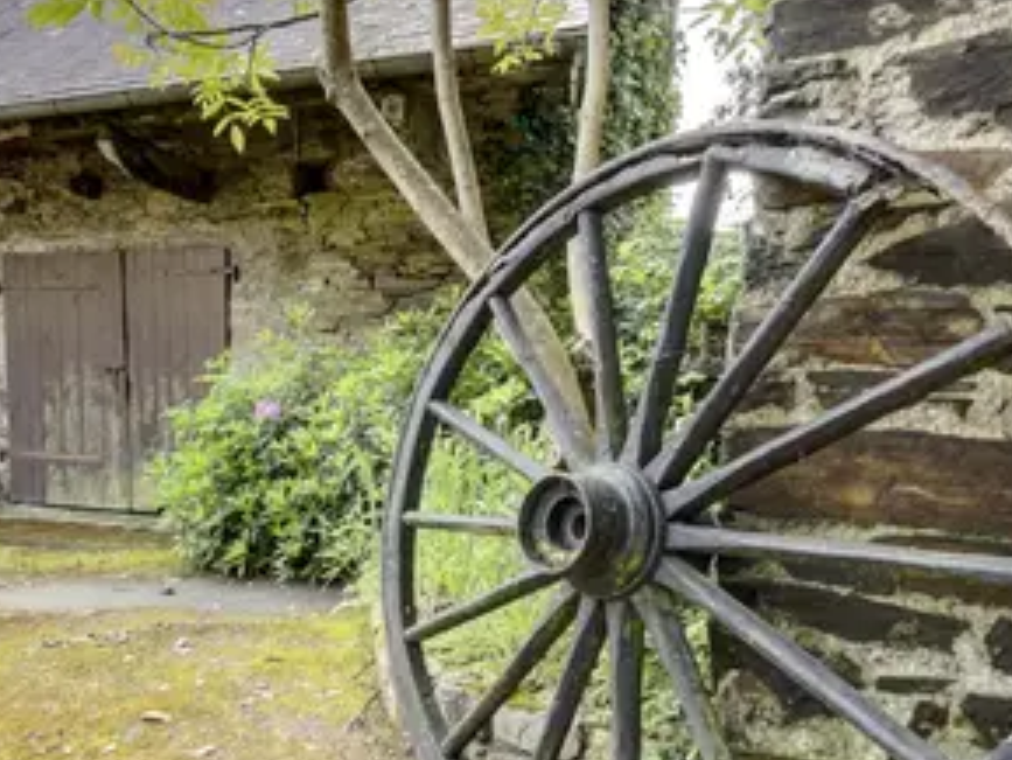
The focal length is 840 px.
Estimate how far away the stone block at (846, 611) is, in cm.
135.5
